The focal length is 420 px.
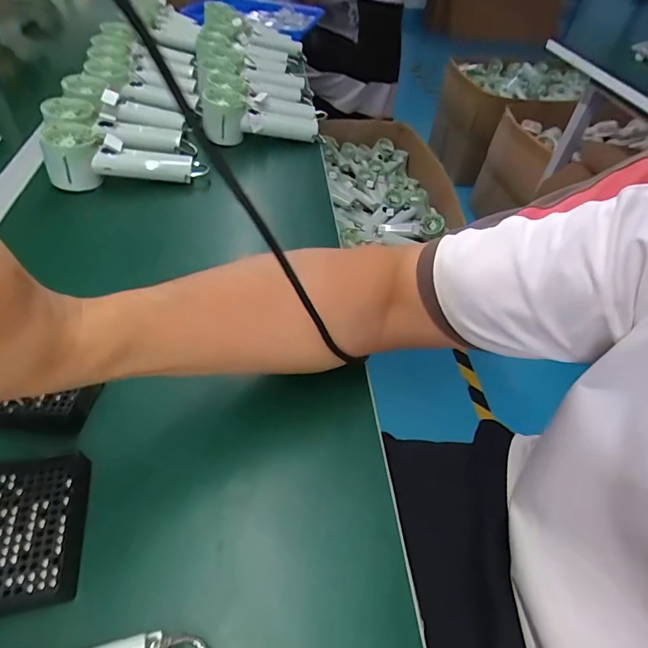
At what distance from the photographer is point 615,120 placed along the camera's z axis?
1720mm

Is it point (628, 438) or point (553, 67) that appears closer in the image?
point (628, 438)

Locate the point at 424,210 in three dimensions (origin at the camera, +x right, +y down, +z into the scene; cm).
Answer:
(30.4, -34.0, 126.5)

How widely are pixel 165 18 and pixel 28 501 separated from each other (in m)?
1.159

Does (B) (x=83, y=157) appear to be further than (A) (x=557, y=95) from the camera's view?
No

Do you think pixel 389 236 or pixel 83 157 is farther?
pixel 389 236

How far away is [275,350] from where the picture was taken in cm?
28.2

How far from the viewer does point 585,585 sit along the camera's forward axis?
281 millimetres

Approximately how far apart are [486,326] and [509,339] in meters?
0.017

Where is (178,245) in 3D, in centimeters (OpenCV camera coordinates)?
(-23.4, -12.6, 67.5)

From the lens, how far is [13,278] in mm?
177

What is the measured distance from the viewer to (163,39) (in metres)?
0.877

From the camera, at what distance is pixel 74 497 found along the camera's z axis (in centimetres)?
28.0

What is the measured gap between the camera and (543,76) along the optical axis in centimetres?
204.4

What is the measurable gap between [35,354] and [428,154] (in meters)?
1.613

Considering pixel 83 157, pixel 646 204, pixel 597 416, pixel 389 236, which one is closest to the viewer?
pixel 646 204

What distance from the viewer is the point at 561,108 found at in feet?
6.244

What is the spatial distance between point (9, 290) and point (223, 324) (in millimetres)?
104

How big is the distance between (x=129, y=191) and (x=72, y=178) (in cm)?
8.0

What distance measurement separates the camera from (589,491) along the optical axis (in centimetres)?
28.4

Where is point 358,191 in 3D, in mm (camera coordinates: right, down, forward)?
(108, -415, 1318)

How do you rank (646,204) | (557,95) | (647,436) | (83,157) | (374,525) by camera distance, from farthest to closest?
(557,95), (83,157), (374,525), (647,436), (646,204)

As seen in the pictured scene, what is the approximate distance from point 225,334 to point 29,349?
0.099m
